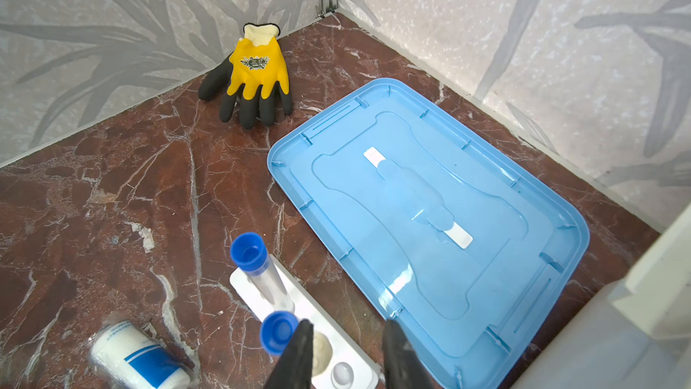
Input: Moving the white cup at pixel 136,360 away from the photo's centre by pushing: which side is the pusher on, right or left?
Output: right
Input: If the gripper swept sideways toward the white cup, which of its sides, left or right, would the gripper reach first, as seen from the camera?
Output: right
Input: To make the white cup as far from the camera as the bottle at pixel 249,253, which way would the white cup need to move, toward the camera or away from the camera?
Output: toward the camera
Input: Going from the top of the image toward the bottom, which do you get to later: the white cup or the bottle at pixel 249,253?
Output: the white cup
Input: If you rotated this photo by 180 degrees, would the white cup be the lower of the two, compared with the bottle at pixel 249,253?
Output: no
